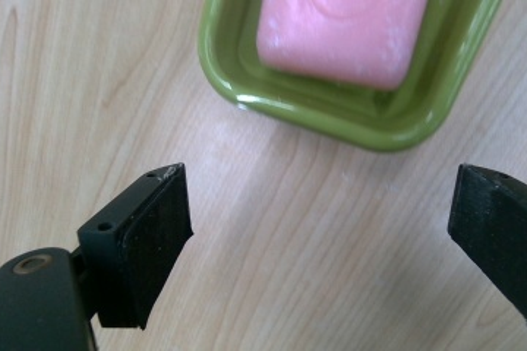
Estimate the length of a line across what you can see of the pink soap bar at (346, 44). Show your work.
True size ≈ 5.0 cm
Opposite edges: (256, 44), (413, 44)
Apparent size = 413 − 256 = 157 px
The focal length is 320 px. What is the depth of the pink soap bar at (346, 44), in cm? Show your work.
Distance = focal length × true size / apparent size = 320 × 5.0 / 157 = 10.2 cm
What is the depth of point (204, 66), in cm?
11.5
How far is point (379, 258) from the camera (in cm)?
16.3
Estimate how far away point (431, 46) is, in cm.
12.3
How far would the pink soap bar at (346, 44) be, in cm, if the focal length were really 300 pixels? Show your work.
Distance = focal length × true size / apparent size = 300 × 5.0 / 157 = 9.6 cm
